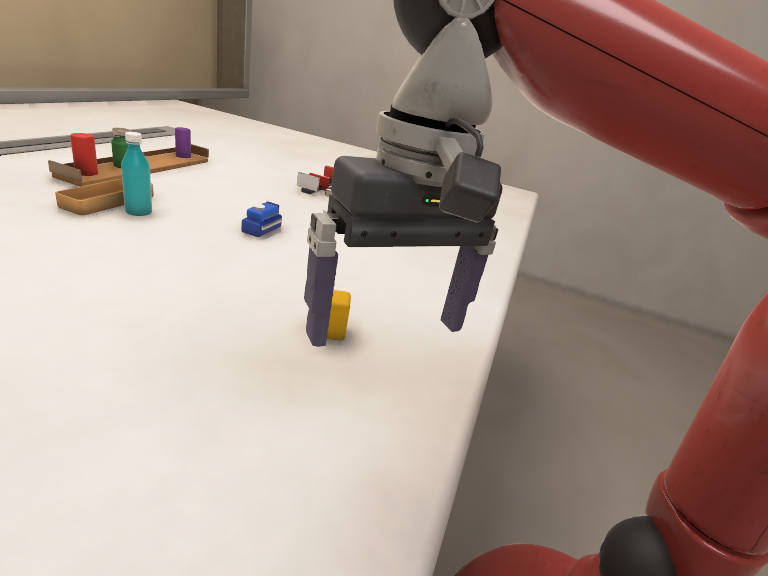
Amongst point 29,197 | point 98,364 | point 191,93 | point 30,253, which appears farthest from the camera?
point 191,93

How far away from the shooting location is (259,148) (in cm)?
143.1

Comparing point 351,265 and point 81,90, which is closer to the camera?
point 351,265

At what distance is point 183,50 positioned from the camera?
2132 millimetres

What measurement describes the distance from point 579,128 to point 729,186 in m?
0.100

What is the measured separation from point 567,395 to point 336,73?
2.236m

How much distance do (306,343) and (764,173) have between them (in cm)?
45.7

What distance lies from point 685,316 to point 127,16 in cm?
312.3

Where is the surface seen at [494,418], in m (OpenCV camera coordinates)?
(0.394, 0.466, 1.623)

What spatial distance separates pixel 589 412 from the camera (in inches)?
68.91

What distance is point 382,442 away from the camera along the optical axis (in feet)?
1.454

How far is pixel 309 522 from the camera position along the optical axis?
1.170 feet

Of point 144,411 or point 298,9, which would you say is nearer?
point 144,411

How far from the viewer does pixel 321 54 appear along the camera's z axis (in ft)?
9.080

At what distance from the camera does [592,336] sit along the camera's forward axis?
2.304 m

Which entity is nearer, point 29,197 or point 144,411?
point 144,411

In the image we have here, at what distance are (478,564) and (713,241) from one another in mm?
2463

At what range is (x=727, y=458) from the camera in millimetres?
386

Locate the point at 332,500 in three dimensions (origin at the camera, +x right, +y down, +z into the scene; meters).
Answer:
(-0.043, 0.176, 0.377)

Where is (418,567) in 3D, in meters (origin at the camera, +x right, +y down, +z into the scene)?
(0.026, 0.210, 0.341)

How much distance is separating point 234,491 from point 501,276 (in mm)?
631

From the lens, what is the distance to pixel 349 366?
1.768 feet

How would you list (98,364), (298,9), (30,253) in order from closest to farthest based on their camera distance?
(98,364) → (30,253) → (298,9)
